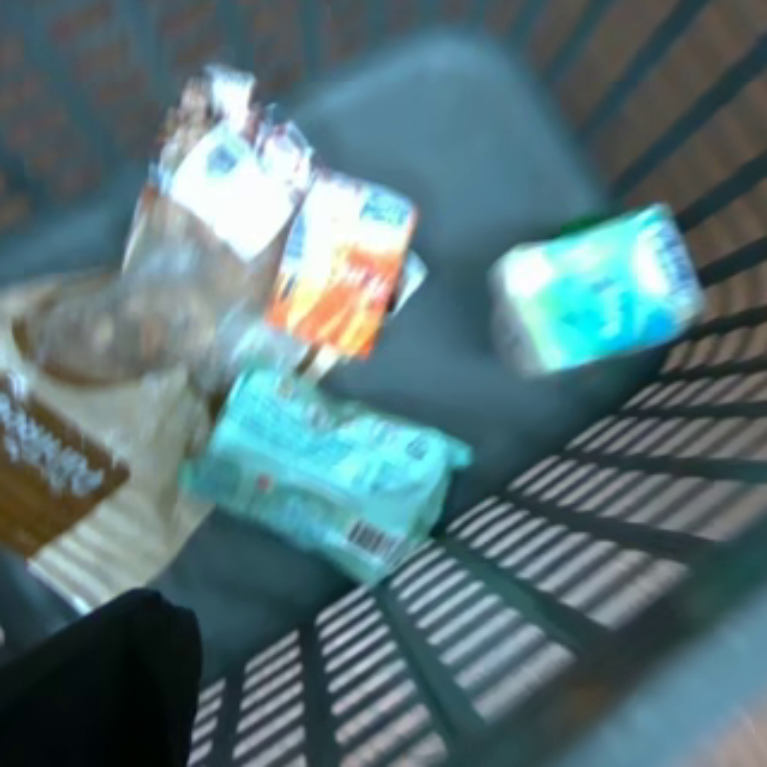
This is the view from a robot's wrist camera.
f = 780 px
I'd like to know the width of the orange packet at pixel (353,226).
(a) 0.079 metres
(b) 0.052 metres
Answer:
b
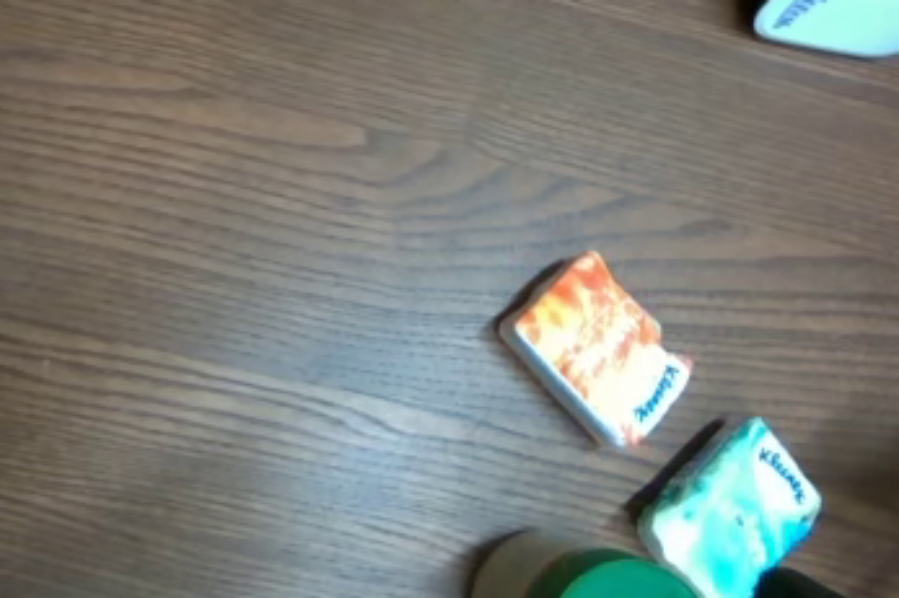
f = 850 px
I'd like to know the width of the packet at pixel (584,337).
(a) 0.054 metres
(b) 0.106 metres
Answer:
a
